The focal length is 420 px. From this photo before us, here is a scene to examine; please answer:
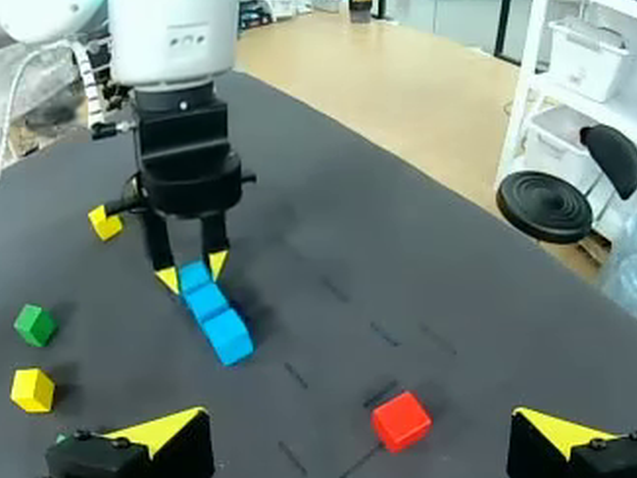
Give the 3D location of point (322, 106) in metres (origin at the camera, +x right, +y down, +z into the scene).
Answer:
(0.009, -0.781, 2.364)

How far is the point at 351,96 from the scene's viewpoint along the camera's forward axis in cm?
244.3

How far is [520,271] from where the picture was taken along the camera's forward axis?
15.58 inches

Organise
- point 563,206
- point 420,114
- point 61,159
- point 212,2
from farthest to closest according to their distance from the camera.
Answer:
point 420,114 > point 563,206 > point 61,159 > point 212,2

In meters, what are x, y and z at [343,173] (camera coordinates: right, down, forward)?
(0.032, -0.087, 0.542)

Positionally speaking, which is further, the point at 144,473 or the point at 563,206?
the point at 563,206

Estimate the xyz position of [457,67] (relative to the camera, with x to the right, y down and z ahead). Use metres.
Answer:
(1.013, -1.328, 2.838)

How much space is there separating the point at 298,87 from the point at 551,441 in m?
2.74

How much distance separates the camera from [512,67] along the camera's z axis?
9.600 ft

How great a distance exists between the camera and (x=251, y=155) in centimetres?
58.7

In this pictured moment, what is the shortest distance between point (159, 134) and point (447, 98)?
245.6 centimetres

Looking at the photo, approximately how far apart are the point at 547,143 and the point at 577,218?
47.4 centimetres

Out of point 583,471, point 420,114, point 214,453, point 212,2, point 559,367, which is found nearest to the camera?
point 583,471

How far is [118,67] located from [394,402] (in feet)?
1.00

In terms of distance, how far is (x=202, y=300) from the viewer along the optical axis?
0.36 meters

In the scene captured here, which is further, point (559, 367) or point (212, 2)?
point (559, 367)

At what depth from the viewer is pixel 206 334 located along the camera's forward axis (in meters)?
0.33

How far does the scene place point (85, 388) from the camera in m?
0.33

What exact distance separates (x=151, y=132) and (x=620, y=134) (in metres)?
1.21

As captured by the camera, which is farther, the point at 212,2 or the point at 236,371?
the point at 236,371

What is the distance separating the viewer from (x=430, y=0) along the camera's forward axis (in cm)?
321.9

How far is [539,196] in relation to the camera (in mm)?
1093

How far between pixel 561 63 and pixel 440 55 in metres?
2.05
